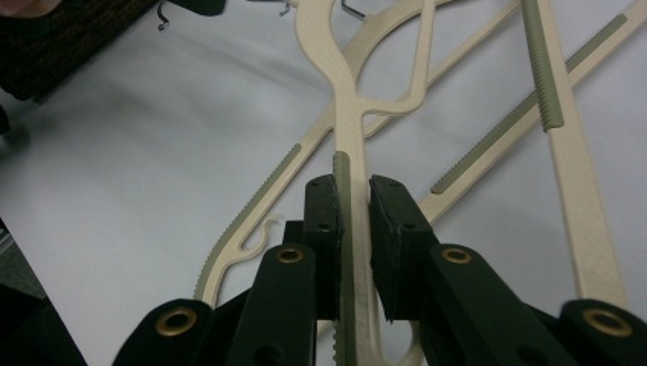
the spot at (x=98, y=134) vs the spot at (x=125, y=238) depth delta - 4.9 cm.
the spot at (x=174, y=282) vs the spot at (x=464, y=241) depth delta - 2.3 cm.
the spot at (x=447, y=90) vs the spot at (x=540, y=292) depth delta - 5.7 cm.
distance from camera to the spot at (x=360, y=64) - 21.1 cm.
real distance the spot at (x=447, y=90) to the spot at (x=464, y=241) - 9.0 cm.
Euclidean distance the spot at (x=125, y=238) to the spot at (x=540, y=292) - 21.3 cm.
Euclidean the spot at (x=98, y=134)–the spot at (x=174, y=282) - 14.2 cm.
